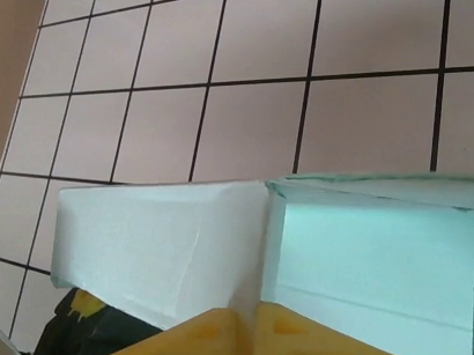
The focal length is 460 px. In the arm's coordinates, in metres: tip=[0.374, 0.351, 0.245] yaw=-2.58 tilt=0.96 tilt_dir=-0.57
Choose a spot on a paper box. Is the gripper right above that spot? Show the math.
Paper box: pixel (201, 241)
Where the gripper would land: (440, 334)
Gap right in the picture ≈ -0.018 m
Gap up in the picture ≈ 0.023 m
Picture right, in the arm's axes = (cos(yaw), sin(yaw)) = (cos(-2.58), sin(-2.58)) = (-0.846, -0.533)
Picture up, in the arm's axes = (-sin(yaw), cos(yaw)) = (0.533, -0.846)
Move = gap right × picture right + gap up × picture up = -0.018 × (-0.846, -0.533) + 0.023 × (0.533, -0.846) = (0.027, -0.010) m
New position = tip + move = (0.374, 0.351) + (0.027, -0.010) = (0.401, 0.341) m
Length of the move = √(0.027² + (-0.010)²) = 0.029 m
Lined up (within 0.02 m)? 0.029 ≥ 0.02, so no
